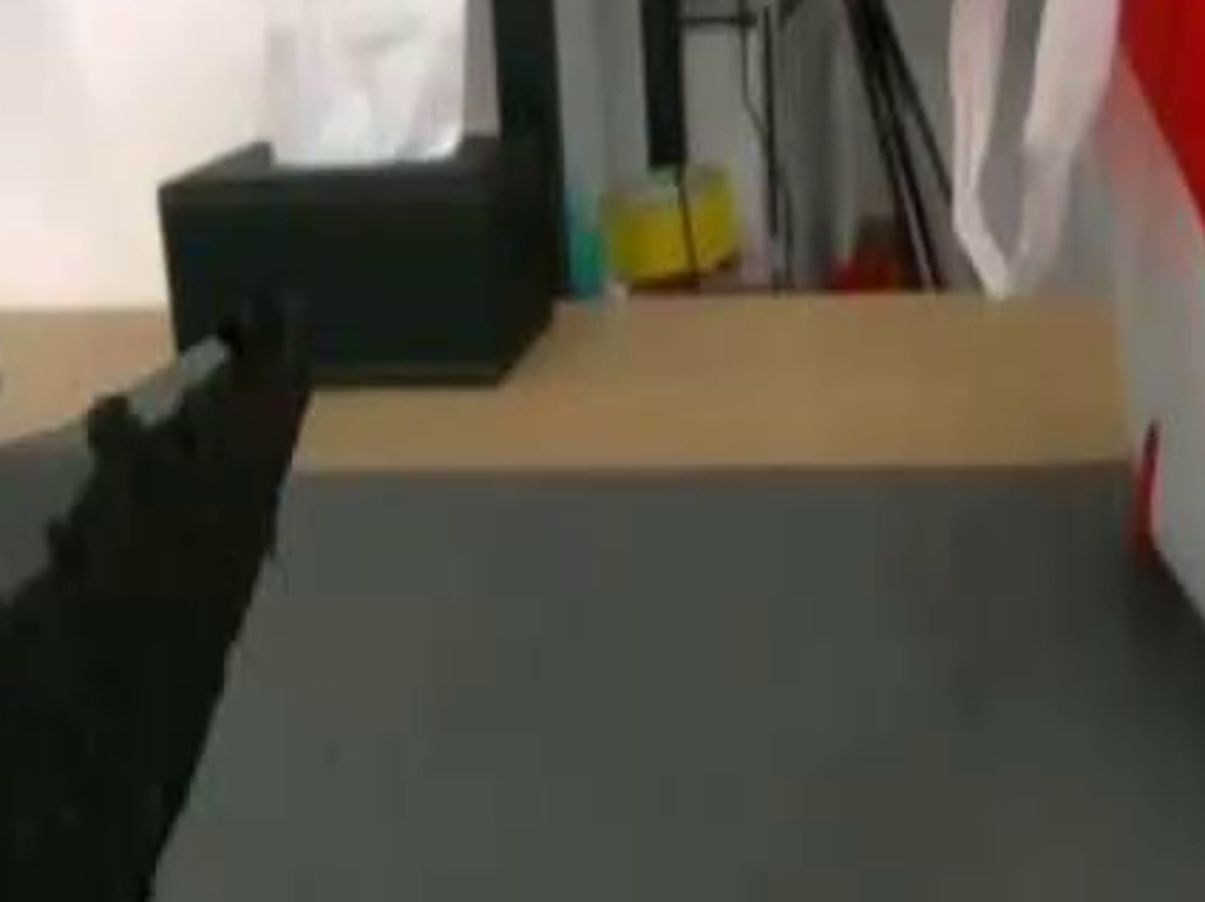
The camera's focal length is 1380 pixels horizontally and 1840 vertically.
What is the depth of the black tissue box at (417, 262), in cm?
80.5
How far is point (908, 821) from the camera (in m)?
0.424
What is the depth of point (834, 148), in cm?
296.0
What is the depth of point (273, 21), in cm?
84.3
